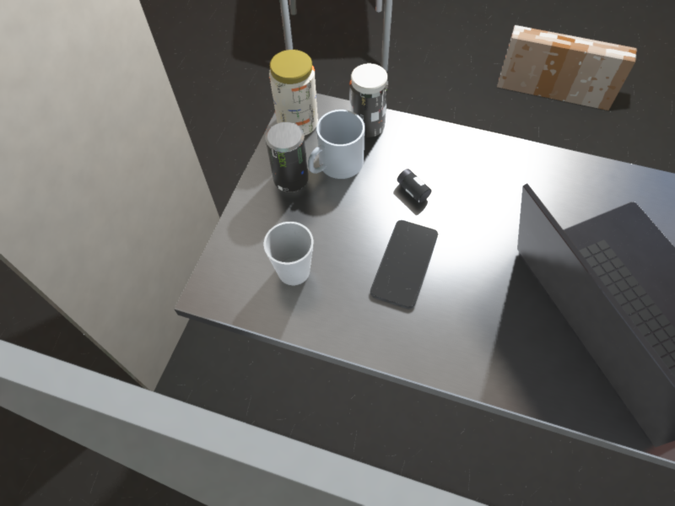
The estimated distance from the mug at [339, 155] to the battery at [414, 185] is 144 millimeters.
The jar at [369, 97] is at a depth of 1005 millimeters.
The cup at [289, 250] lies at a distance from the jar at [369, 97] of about 311 millimeters.
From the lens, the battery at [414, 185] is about 1004 millimeters away.
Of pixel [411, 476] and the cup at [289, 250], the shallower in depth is the cup at [289, 250].
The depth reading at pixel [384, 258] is 958 millimeters.
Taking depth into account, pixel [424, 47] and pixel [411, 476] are 1712 millimeters apart.
